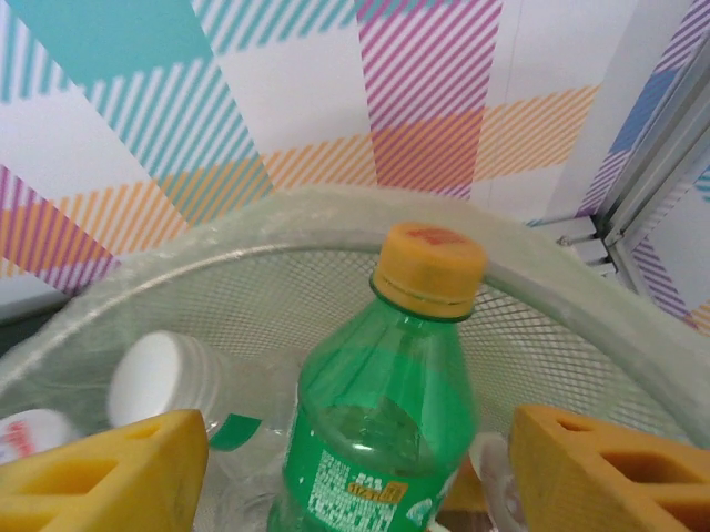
1. What's the camera's distance to the white cap at (161, 382)?
[1] 22.7 cm [2] 15.5 cm [3] 10.6 cm
2
2. how far away is the green bottle at (383, 421) from the camera in this shot
[1] 4.2 cm [2] 21.4 cm [3] 12.4 cm [4] 7.2 cm
3
3. please estimate depth for point (31, 398)
[1] 9.3 cm [2] 15.1 cm
2
4. What distance separates the white cap at (161, 382) from the green bottle at (383, 421)?
[1] 2.4 cm [2] 4.5 cm [3] 8.3 cm [4] 1.3 cm
3
5. How far from the camera would you say point (30, 399) is?
[1] 6.5 cm [2] 23.1 cm [3] 15.1 cm [4] 9.9 cm
3
6. Point (513, 26) and point (176, 246): which of them is farther from the lens?
[1] point (176, 246) [2] point (513, 26)
2
7. Quick one: depth of point (389, 502)?
[1] 33.6 cm [2] 12.7 cm [3] 20.6 cm [4] 54.6 cm
2
